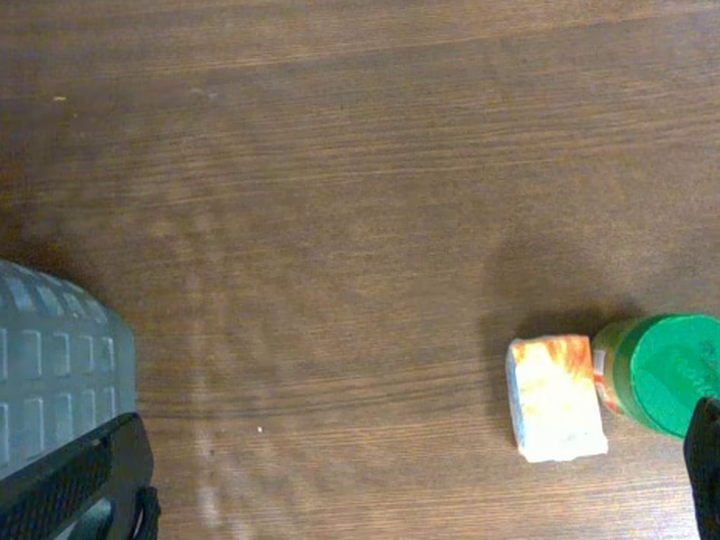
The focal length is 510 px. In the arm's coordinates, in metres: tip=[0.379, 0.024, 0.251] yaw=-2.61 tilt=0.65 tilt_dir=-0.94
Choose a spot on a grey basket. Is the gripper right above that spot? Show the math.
Grey basket: pixel (20, 348)
Going straight down, the gripper lands at: (432, 381)
Gap right in the picture ≈ -0.195 m
Gap up in the picture ≈ 0.018 m
Picture right, in the arm's axes = (cos(yaw), sin(yaw)) = (cos(-2.61), sin(-2.61)) = (-0.862, -0.507)
Picture up, in the arm's axes = (-sin(yaw), cos(yaw)) = (0.507, -0.862)
Move = gap right × picture right + gap up × picture up = -0.195 × (-0.862, -0.507) + 0.018 × (0.507, -0.862) = (0.177, 0.083) m
Goal = tip + move = (0.379, 0.024) + (0.177, 0.083) = (0.556, 0.107) m
Length of the move = √(0.177² + 0.083²) = 0.195 m
Lined up (within 0.02 m)? 0.195 ≥ 0.02, so no
